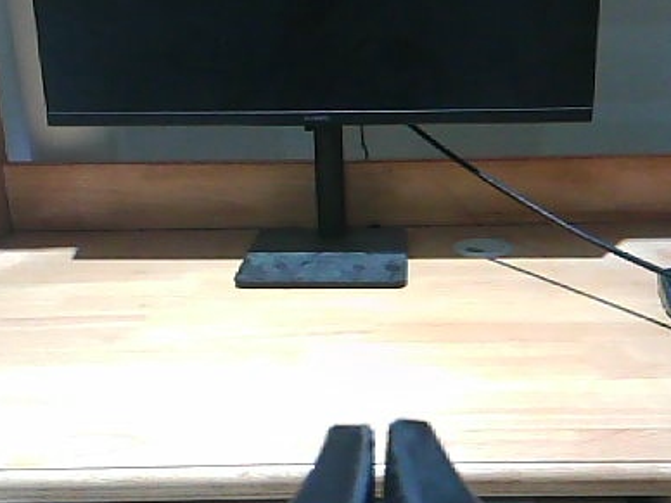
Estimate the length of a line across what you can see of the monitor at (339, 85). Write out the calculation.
True size ≈ 52.2 cm
Edges: (44, 85), (594, 85)
Apparent size = 594 - 44 = 550 px
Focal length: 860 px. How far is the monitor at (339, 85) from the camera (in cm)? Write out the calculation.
Distance from the camera = focal length × true size / apparent size = 860 × 52.2 / 550 = 81.6 cm
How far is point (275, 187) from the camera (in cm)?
99.3
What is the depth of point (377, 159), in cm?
98.7
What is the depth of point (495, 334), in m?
0.723
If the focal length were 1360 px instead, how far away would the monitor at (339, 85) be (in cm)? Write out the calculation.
Distance from the camera = focal length × true size / apparent size = 1360 × 52.2 / 550 = 129.1 cm
